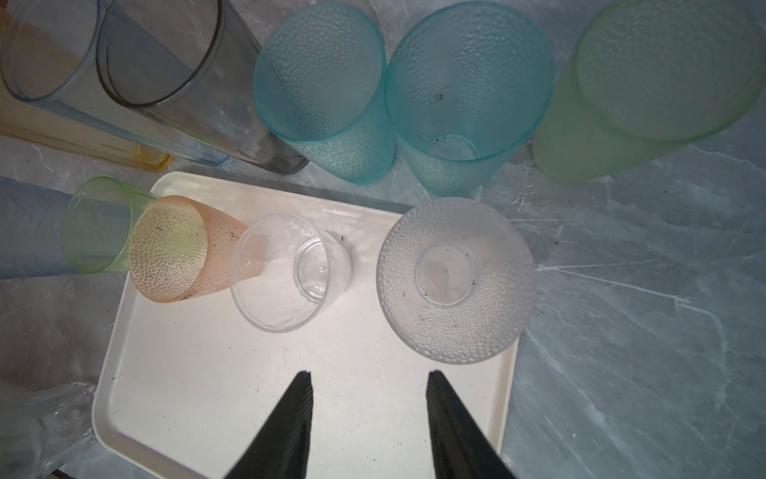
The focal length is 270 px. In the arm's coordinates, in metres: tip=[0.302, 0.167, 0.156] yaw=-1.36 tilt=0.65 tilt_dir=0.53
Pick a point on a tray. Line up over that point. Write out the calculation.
Tray: pixel (208, 393)
Going straight down, the gripper lands at: (409, 318)
Error right in the picture ≈ -0.197 m
Error up in the picture ≈ -0.072 m
Picture right, in the arm's axes = (cos(yaw), sin(yaw)) = (cos(-1.36), sin(-1.36)) = (0.209, -0.978)
Picture up, in the arm's axes = (-sin(yaw), cos(yaw)) = (0.978, 0.209)
Move = error right × picture right + error up × picture up = -0.197 × (0.209, -0.978) + (-0.072) × (0.978, 0.209) = (-0.112, 0.178) m
Target = tip + move = (0.302, 0.167) + (-0.112, 0.178) = (0.190, 0.345) m
Distance to move = √((-0.112)² + 0.178²) = 0.210 m
Lined up to begin with (within 0.02 m)? 0.210 ≥ 0.02, so no
